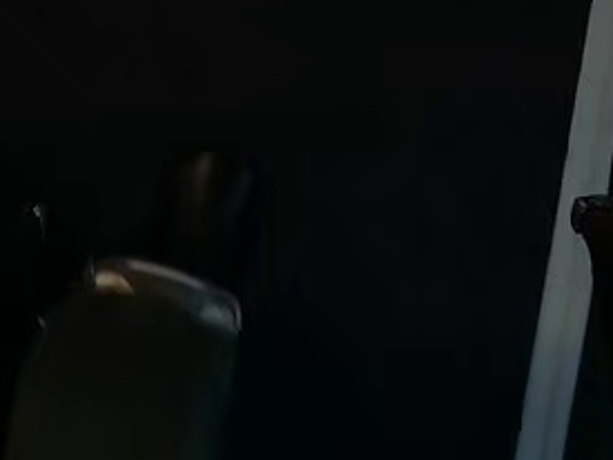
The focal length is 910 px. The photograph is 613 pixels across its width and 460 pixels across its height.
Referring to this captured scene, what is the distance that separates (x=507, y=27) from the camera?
0.677 meters

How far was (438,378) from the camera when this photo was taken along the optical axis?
0.726 m

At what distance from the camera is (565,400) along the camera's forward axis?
0.739m

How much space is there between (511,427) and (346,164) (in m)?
0.244

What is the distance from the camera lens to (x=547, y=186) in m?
0.704

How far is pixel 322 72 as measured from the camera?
26.28 inches

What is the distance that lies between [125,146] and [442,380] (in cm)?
30.3

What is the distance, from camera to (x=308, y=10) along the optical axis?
0.656m

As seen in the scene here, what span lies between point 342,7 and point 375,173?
0.417 feet

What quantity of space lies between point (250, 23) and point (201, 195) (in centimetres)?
13.3

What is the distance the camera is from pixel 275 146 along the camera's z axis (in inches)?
26.55

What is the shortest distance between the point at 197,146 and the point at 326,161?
98mm

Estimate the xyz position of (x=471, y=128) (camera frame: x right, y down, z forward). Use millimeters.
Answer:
(126, -78, 689)

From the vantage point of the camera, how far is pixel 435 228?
27.62 inches

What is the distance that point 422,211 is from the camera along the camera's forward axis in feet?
2.289

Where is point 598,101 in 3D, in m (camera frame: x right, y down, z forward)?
(0.223, -0.099, 0.697)

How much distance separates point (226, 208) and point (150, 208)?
0.203 ft

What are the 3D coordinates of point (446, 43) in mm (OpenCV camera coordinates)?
(107, -141, 674)
